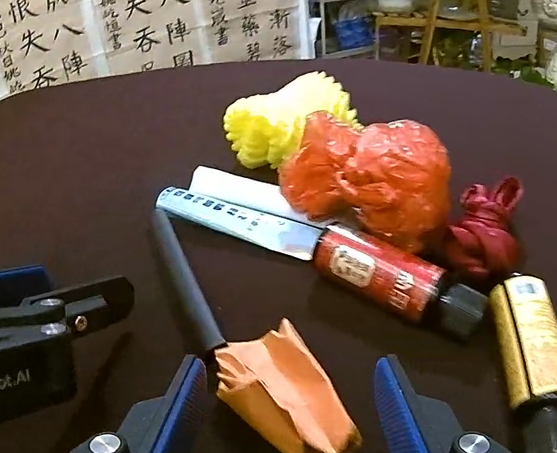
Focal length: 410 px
Query: What depth would a depth sensor at the camera report for the spot at <68, 172>? Report lengths in cm. Just the number.
Result: 28.2
Query: Please compare the spot at <405, 363> and the spot at <344, 200> and say which is nearer to the camera.
Result: spot at <405, 363>
Query: What distance is the spot at <151, 237> from the camera at? Report lengths in cm. Just the number.
Result: 20.9
Query: Camera-to-spot at <204, 192> range? Report lengths in cm. Just the number.
Result: 21.4
Query: how far away is the spot at <196, 14> from the camera in this shot
Report lengths in cm. Just the number.
Result: 103.9
Query: Given 5.9 centimetres, is the spot at <429, 286> nearer the camera than that?
Result: no
Query: Give me the direct distance from the spot at <405, 363> to the spot at <68, 172>. Report lengths in cm. Just the number.
Result: 26.6
